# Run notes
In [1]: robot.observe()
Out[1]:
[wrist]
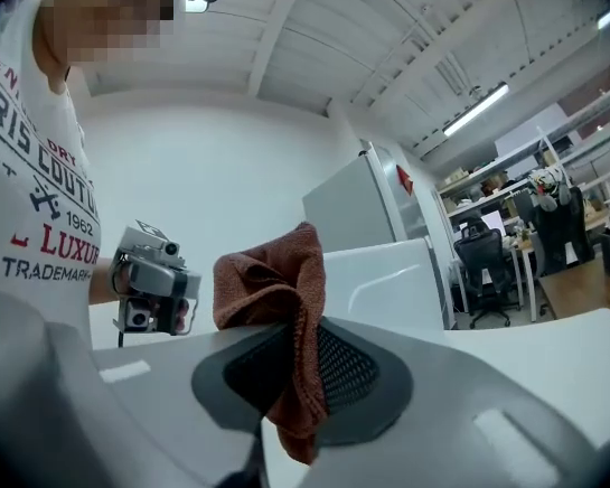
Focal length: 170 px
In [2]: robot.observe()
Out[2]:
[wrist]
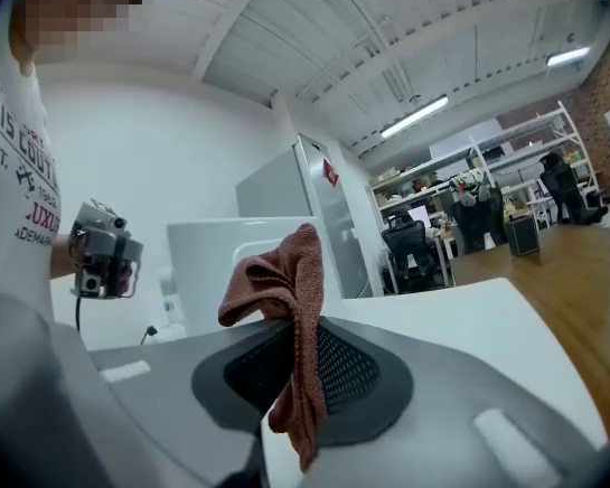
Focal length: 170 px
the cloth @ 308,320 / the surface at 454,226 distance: 6.5 feet
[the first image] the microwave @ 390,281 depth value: 0.7 feet
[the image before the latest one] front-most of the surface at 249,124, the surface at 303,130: The surface at 249,124
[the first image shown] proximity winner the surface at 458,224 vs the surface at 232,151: The surface at 232,151
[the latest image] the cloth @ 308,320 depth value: 0.3 feet
